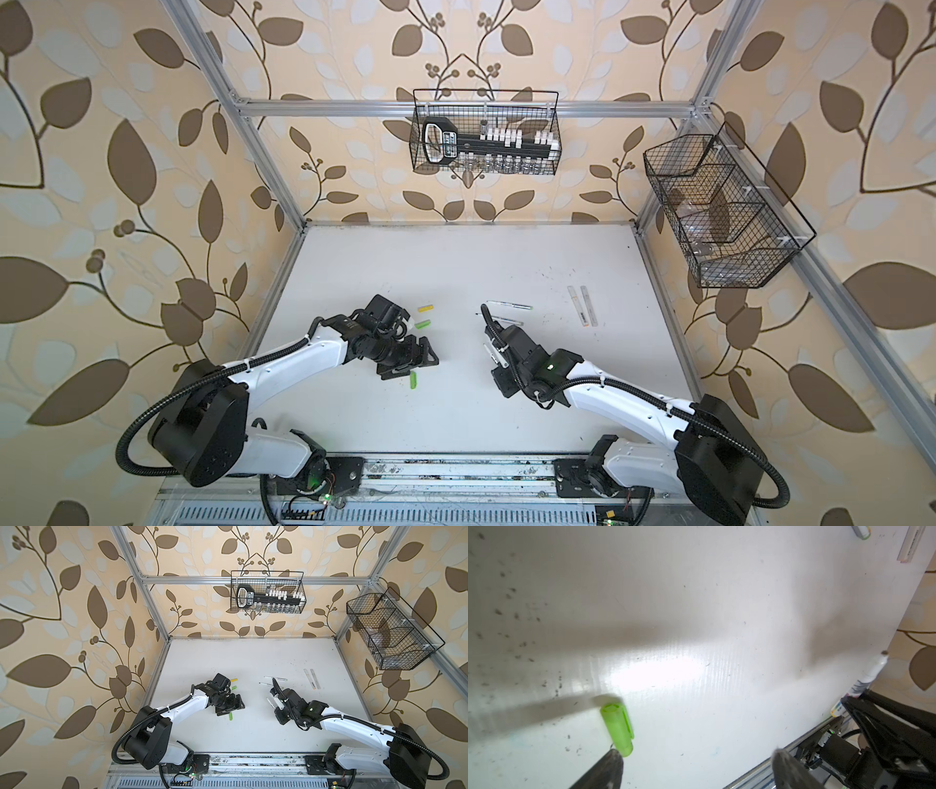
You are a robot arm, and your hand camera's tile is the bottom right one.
Question: whats the distance gripper tips -> the green cap located at (617, 729)
Give it in centimetres. Leave out the unit.
Answer: 5.9

